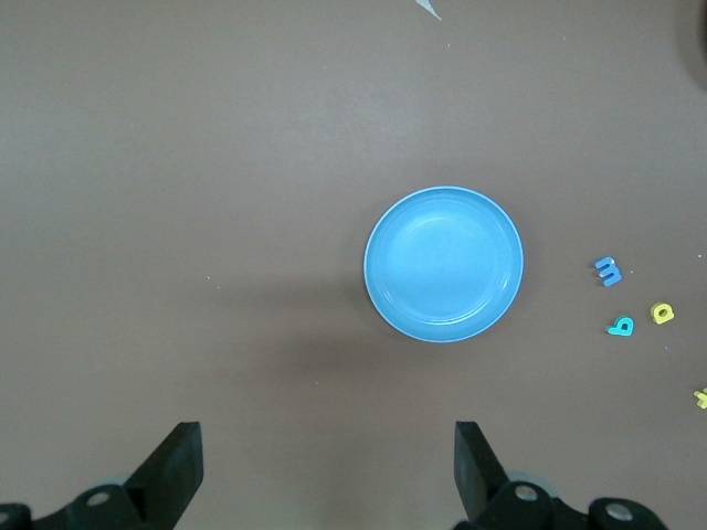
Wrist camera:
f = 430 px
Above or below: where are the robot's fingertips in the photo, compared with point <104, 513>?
above
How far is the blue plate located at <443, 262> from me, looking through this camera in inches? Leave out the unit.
21.5
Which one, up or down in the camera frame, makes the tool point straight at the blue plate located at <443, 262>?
up
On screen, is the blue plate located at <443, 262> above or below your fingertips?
above
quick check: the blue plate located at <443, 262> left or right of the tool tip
right
